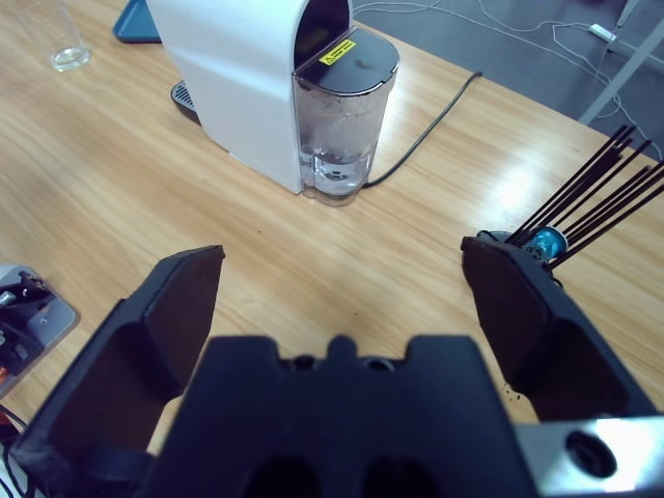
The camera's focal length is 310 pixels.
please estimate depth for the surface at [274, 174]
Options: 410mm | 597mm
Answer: 410mm
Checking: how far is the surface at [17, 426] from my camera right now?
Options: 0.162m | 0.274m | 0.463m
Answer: 0.274m
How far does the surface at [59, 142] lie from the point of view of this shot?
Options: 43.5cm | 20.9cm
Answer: 43.5cm
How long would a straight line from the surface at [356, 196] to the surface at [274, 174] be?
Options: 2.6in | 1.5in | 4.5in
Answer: 4.5in
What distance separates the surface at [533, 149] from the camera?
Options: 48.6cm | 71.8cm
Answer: 48.6cm
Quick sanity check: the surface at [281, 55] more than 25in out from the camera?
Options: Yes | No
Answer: No
